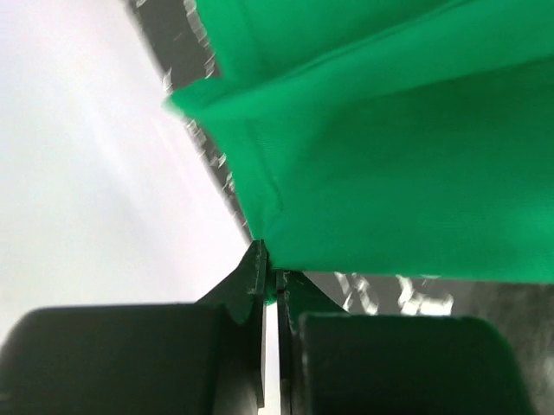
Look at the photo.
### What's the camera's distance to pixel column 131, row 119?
I'd say 0.215 m.

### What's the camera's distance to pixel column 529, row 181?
I'd say 0.092 m.

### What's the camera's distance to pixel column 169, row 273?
I'd say 0.238 m.

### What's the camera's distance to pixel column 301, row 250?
I'd say 0.131 m.

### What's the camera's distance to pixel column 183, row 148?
I'd say 0.238 m.

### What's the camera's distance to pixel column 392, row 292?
I'd say 0.159 m.

